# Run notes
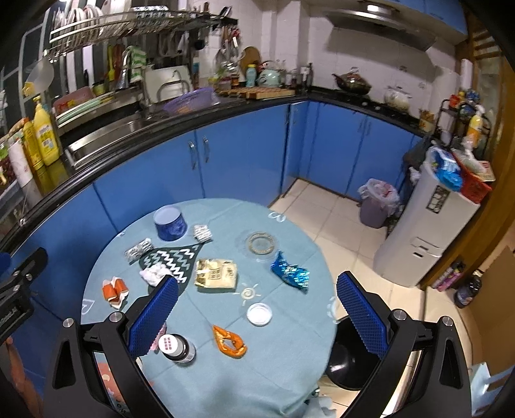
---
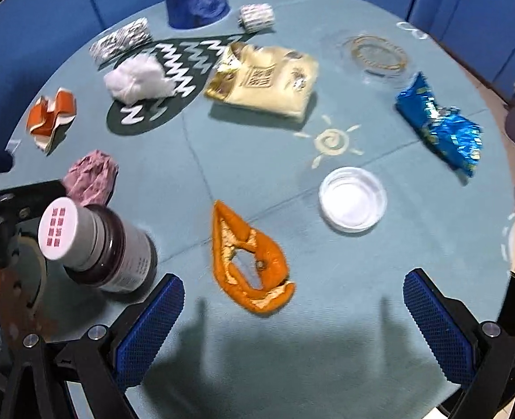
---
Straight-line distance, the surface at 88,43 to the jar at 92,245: 367 millimeters.
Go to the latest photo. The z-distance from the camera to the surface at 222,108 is 205 millimeters.
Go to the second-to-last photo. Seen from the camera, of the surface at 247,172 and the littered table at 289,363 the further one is the surface at 247,172.
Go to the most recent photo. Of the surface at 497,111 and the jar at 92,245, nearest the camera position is the jar at 92,245.
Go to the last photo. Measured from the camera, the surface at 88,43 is 297 millimeters away.
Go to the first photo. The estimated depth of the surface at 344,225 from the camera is 1353 millimeters.
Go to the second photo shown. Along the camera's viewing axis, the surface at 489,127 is 180 millimeters out.
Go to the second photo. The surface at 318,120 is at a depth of 193 millimeters.
